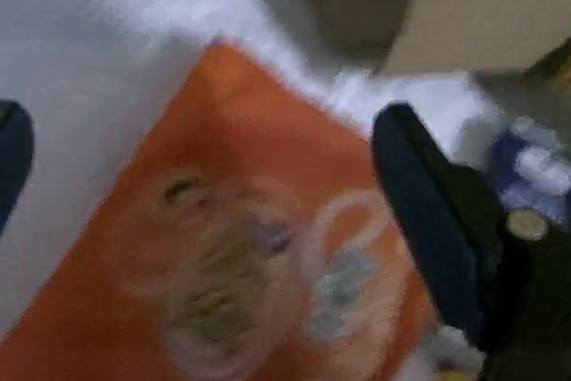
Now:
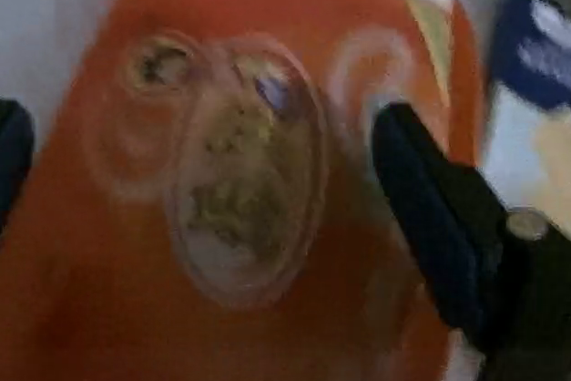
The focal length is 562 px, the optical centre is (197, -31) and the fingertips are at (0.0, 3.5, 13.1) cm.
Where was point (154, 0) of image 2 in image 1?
[181, 137]
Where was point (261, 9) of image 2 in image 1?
[271, 157]
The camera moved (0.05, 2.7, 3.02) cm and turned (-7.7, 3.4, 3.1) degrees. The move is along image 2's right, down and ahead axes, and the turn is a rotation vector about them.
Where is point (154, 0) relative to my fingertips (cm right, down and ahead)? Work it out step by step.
Match in image 1: (181, 137)
Lens distortion: too large to triangulate
Estimated depth ≈ 13.8 cm
Right of the camera = (x - centre x) × depth / focal length = (154 - 197) × 13.8 / 562 = -1.1 cm
Down from the camera = (y - centre y) × depth / focal length = (0 - (-31)) × 13.8 / 562 = 0.8 cm
From the fingertips = (right, down, depth) - fingertips = (-1.1, 0.8, 13.8) - (0.0, 3.5, 13.1) = (-1.1, -2.7, 0.7) cm
Is that point where the fingertips would close? no
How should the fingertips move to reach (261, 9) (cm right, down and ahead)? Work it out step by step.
Match in image 1: (271, 157)
Lens distortion: too large to triangulate
Estimated depth ≈ 14.0 cm
Right of the camera = (x - centre x) × depth / focal length = (261 - 197) × 14.0 / 562 = 1.6 cm
Down from the camera = (y - centre y) × depth / focal length = (9 - (-31)) × 14.0 / 562 = 1.0 cm
From the fingertips = (right, down, depth) - fingertips = (1.6, 1.0, 14.0) - (0.0, 3.5, 13.1) = (1.6, -2.5, 0.9) cm
Is that point where the fingertips would close? no
